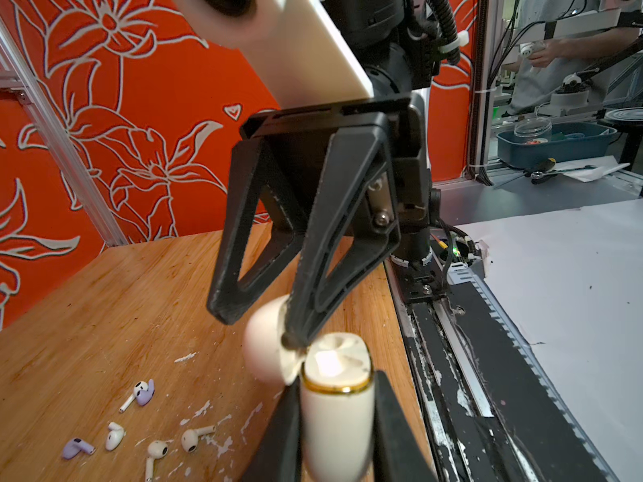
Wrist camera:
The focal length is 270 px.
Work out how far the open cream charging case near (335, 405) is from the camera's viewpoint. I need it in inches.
about 2.7 inches
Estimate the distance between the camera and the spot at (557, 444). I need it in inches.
about 8.7 inches
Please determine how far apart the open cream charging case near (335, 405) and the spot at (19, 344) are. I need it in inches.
about 26.1 inches
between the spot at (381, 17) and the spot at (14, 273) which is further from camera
the spot at (14, 273)
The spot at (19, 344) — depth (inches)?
about 19.0 inches
